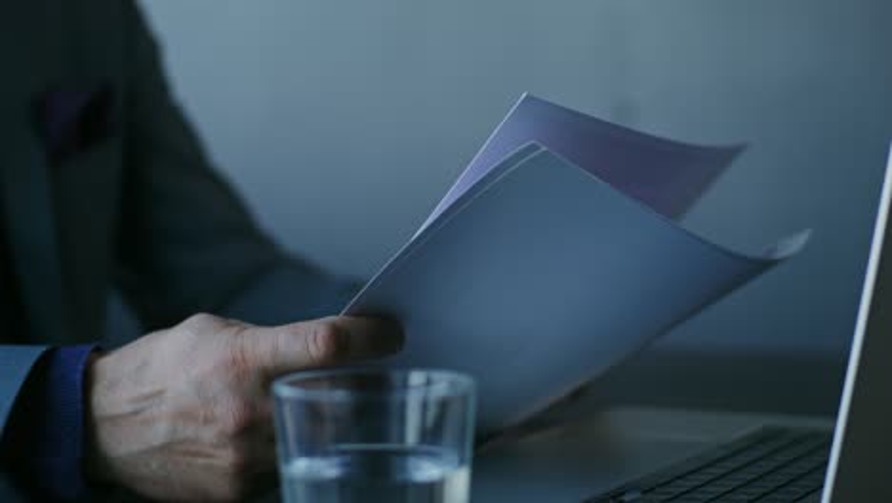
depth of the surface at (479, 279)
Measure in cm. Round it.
105 centimetres.
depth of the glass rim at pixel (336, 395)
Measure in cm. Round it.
90 centimetres.
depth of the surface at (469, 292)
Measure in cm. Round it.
106 centimetres.
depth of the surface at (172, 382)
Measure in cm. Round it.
112 centimetres.
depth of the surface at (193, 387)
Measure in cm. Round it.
111 centimetres.
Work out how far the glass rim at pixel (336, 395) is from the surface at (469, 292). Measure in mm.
172 millimetres.
